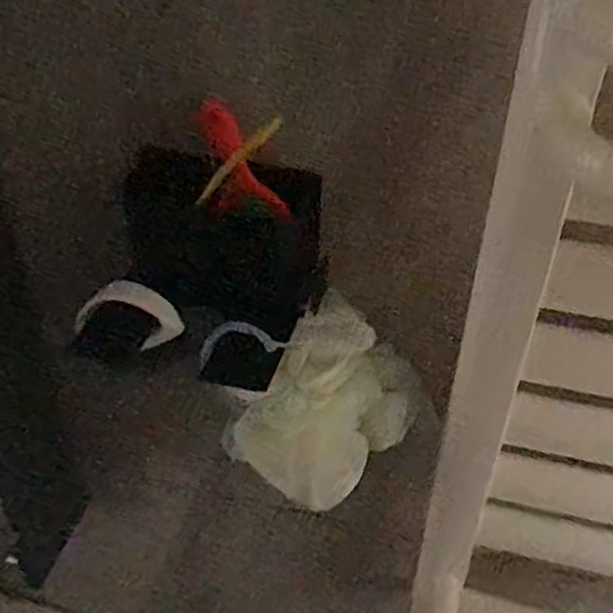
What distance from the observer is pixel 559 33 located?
0.329m

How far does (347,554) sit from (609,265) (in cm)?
52.0

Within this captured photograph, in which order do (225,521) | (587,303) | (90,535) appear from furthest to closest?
(225,521) → (90,535) → (587,303)

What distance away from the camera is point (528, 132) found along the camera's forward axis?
36.6 cm

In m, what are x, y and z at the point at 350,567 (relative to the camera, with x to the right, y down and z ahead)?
(0.058, 0.340, 0.942)

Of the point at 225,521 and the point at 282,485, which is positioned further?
the point at 225,521

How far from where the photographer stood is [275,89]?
1.508 feet

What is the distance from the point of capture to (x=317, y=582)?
956 mm

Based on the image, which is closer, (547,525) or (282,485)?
(282,485)

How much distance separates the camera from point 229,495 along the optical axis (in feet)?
2.863

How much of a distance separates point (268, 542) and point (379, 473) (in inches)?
6.45

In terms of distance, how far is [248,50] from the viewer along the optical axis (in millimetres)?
432

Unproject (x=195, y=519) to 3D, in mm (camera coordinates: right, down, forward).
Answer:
(-130, 251, 858)

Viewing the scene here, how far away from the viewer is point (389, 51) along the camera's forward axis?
477 millimetres

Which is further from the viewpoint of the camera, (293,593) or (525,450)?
(293,593)

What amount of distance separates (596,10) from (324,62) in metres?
0.192

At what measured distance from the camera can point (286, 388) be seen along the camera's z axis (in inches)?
19.83

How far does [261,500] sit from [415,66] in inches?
23.26

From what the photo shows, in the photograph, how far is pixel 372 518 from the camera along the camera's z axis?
0.941 meters

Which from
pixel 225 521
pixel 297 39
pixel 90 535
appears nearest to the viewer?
pixel 297 39

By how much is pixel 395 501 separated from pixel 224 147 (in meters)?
0.602

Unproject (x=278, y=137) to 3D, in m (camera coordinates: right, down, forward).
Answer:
(-0.019, -0.113, 0.481)

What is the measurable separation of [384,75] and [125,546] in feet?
1.994
